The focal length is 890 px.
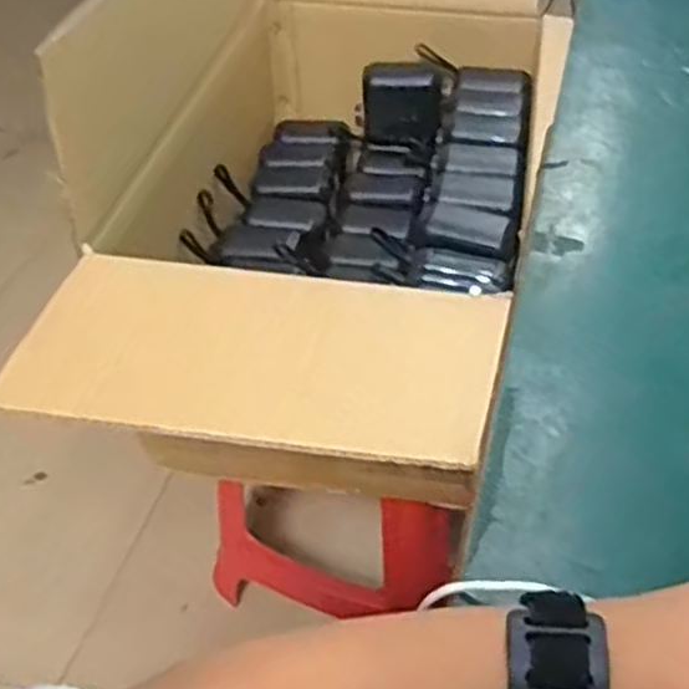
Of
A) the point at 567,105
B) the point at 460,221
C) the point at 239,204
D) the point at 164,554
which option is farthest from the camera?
the point at 164,554

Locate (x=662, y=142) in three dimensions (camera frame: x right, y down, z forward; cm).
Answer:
(24.7, -15.7, 67.5)

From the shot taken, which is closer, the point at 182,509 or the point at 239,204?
the point at 239,204

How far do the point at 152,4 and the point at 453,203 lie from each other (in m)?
0.321

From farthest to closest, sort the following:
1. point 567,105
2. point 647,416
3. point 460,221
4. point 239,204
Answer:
point 239,204, point 460,221, point 567,105, point 647,416

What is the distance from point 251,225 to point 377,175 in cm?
16.4

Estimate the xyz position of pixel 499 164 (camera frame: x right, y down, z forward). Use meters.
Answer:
(0.160, -0.185, 0.903)

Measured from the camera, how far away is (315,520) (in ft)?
4.297

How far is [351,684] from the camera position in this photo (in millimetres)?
320

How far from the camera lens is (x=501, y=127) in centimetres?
95.4

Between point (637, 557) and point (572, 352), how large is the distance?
0.431ft

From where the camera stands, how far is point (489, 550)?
0.414 metres

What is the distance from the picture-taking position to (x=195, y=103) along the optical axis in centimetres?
88.7

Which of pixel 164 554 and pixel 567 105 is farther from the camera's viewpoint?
pixel 164 554

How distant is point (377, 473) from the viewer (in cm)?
80.9

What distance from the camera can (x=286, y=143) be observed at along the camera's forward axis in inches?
43.95

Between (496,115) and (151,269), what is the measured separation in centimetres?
49.2

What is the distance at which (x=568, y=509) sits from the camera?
43.7 centimetres

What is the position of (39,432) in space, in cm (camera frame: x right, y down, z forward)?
(-48.2, 13.9, 145.9)

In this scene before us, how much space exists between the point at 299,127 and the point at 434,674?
95.6 cm

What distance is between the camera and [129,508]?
1445 mm

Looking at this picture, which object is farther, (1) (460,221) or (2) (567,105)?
(1) (460,221)

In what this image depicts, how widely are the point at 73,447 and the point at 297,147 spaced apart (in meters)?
0.657
